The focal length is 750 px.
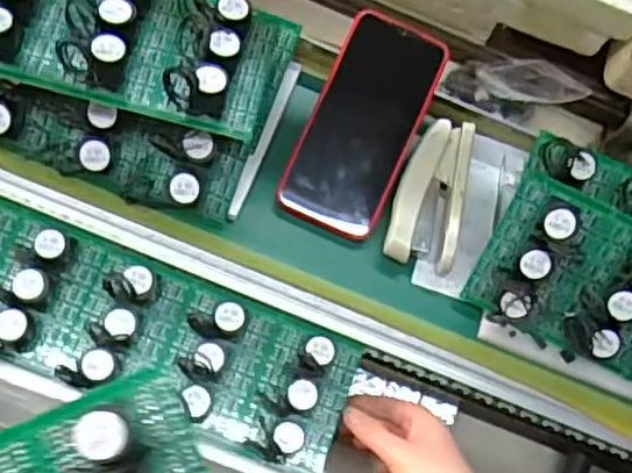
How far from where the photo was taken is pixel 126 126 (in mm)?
551

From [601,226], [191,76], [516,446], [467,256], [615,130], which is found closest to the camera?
[191,76]

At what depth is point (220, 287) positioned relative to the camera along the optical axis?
0.557 metres

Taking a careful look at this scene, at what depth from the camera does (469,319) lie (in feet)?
1.858

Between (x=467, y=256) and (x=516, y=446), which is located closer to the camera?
(x=467, y=256)

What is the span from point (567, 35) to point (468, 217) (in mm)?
204

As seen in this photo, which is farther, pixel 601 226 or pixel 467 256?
pixel 467 256

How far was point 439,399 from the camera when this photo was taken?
2.101ft

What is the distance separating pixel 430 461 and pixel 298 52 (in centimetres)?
33.1

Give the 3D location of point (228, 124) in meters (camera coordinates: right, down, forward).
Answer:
(-0.058, -0.074, 0.505)

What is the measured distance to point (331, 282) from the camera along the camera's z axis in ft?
1.822

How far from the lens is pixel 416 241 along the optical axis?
568mm

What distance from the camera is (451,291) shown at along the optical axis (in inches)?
22.45

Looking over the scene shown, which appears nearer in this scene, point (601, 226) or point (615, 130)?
point (601, 226)

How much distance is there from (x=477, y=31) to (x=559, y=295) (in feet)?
0.931

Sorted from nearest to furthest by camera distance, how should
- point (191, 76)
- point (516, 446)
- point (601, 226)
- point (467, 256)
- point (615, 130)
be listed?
point (191, 76) → point (601, 226) → point (467, 256) → point (516, 446) → point (615, 130)

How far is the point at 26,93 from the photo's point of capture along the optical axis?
52.7 centimetres

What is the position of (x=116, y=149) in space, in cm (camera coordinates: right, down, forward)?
(-14.5, -6.3, 55.0)

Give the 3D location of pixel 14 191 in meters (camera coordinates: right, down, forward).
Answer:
(-0.220, -0.033, 0.550)

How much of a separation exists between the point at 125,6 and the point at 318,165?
172 mm

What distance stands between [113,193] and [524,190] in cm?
29.6

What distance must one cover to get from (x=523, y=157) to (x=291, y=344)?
23.7 centimetres

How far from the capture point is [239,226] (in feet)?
1.829
